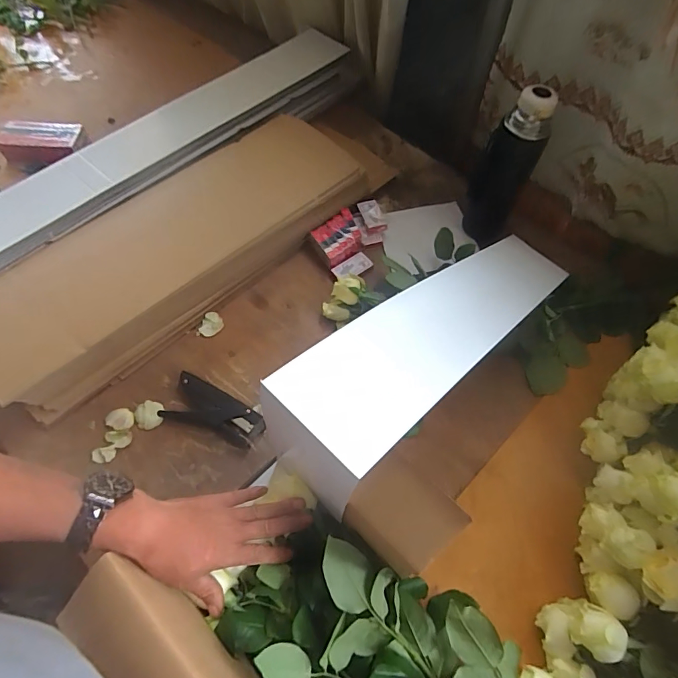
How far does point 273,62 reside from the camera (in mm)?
891

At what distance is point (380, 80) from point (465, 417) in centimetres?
77.4

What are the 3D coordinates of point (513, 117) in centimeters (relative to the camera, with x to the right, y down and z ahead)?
(25.8, -32.3, 62.0)

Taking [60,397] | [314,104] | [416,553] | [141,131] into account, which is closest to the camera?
[416,553]

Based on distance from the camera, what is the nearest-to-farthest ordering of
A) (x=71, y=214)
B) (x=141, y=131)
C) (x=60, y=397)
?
(x=60, y=397) < (x=71, y=214) < (x=141, y=131)

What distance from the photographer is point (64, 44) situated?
1.118 meters

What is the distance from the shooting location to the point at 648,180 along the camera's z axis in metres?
0.622

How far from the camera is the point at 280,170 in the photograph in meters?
0.767

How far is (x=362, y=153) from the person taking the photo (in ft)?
2.815

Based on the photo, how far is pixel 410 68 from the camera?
0.912 m

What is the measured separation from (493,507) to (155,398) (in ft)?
1.715

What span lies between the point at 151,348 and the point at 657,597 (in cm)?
71.4

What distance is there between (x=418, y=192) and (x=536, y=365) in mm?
417

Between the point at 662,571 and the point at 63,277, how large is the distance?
0.860 metres

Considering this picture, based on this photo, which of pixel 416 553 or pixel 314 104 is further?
pixel 314 104

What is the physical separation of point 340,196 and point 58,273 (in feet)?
1.524

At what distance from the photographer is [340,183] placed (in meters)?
0.744

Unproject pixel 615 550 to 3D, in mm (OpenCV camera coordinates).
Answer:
(305, 234, 429)

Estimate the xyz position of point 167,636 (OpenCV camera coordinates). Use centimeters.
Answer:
(-14.3, 25.2, 34.7)

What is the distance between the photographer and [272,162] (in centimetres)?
78.2

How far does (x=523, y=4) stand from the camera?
64.1cm

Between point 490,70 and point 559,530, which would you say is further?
point 490,70

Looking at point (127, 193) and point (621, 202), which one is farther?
point (127, 193)
